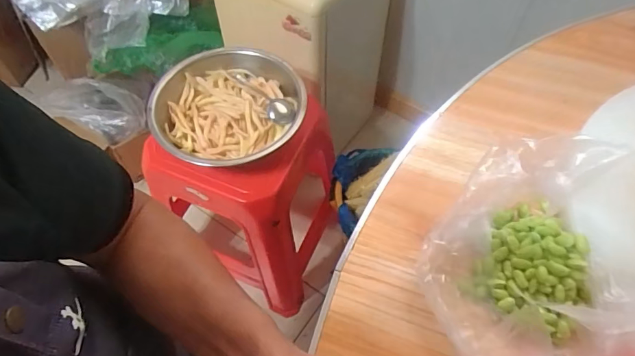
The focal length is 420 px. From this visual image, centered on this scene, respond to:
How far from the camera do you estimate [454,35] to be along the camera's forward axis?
1243 millimetres

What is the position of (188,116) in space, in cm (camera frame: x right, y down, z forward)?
(-23.9, -11.3, 78.3)

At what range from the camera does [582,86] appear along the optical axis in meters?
0.514

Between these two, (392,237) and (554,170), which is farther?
(392,237)

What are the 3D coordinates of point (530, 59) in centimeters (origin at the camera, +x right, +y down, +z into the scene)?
(26.8, -15.0, 53.3)

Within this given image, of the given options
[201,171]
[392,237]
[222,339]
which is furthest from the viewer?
[201,171]

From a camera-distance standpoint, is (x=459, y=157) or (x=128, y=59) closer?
(x=459, y=157)

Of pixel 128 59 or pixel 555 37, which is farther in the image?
pixel 128 59

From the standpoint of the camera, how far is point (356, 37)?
4.419 feet

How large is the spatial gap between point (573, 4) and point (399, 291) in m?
0.994

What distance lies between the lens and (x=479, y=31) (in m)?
1.197

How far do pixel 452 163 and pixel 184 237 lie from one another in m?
0.286

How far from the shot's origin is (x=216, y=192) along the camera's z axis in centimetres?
78.3

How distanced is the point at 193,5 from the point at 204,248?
1088mm

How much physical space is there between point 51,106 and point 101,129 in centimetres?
14.7

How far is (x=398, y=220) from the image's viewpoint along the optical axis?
1.377 feet

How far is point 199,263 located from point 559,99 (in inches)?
17.54

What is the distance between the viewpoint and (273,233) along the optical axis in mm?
794

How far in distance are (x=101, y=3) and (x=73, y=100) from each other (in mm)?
277

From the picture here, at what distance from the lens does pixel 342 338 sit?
361 millimetres

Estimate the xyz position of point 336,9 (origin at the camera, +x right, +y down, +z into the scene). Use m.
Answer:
(0.058, -0.520, 1.304)

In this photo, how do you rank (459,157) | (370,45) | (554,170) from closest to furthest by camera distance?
(554,170) < (459,157) < (370,45)

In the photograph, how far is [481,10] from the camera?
1.148 meters
